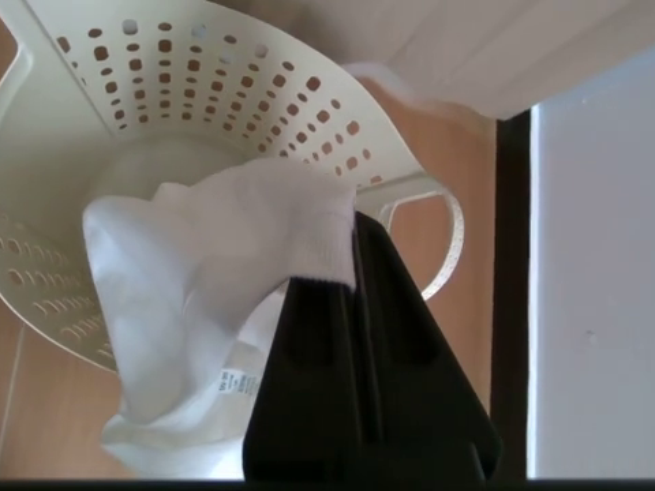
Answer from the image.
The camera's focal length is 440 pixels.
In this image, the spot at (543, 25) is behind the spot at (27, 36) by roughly 11.9 inches.
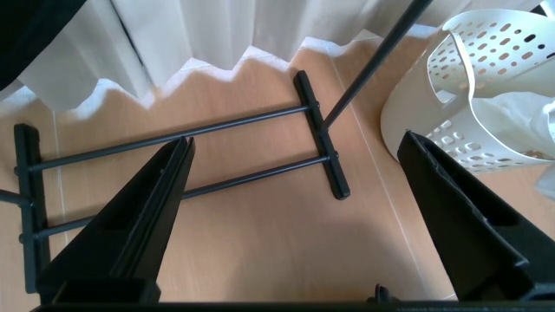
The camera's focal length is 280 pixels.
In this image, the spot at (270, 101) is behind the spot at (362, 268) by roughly 4.9 inches.
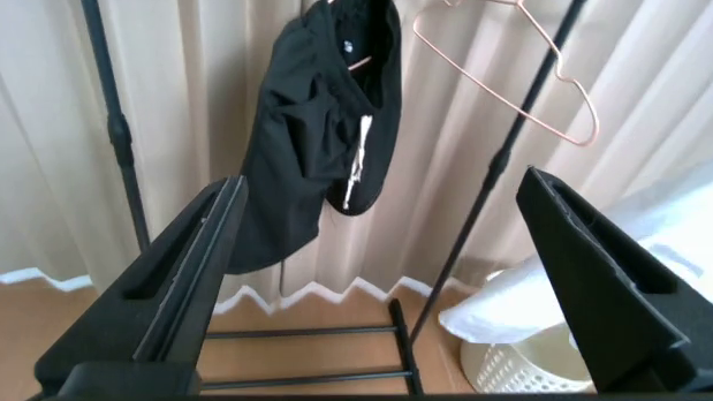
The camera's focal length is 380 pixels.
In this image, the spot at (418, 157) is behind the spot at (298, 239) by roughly 13.5 inches.
